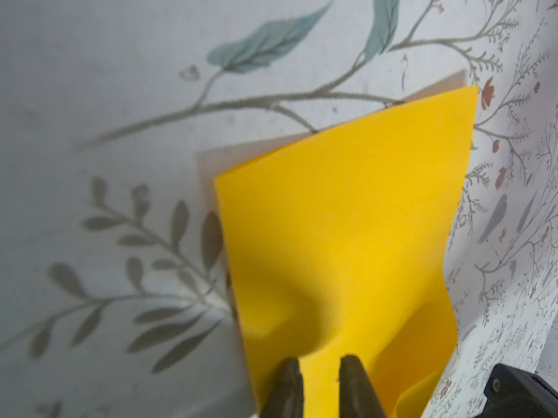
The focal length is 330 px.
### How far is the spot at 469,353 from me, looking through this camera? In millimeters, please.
~223 mm.

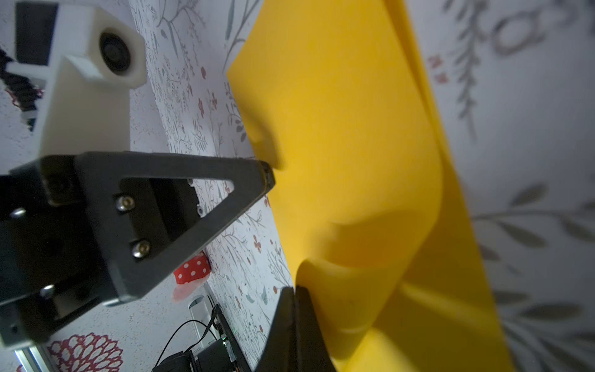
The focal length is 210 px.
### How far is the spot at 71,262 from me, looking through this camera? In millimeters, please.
~89 mm.

